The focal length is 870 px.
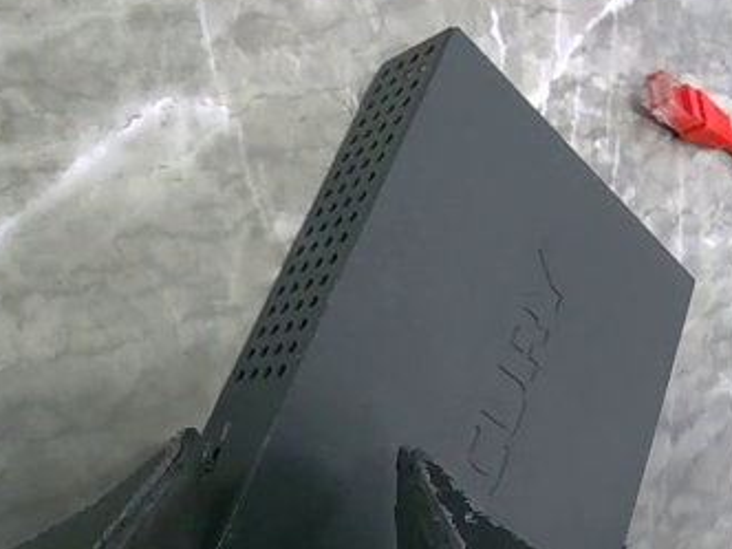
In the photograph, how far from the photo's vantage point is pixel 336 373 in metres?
0.159

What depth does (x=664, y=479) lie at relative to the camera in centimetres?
25.4

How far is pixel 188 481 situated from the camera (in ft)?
0.419

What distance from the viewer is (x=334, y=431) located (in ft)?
0.511

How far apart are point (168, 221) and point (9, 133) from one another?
0.033 m

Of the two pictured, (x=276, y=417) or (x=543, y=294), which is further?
(x=543, y=294)

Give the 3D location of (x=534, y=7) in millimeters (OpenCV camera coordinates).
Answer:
(47, -73, 249)

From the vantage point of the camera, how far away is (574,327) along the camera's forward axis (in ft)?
0.654

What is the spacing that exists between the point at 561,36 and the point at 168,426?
16.3cm

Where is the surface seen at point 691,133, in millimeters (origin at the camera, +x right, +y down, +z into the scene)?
(103, -44, 284)

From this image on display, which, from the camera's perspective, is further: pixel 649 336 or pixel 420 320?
pixel 649 336

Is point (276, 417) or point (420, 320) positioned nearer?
point (276, 417)

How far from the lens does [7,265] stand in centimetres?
14.9

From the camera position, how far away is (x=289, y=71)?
0.193 metres

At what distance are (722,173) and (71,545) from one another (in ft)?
0.866

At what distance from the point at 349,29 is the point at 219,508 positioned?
0.116 m

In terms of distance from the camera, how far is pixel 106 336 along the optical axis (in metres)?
0.157
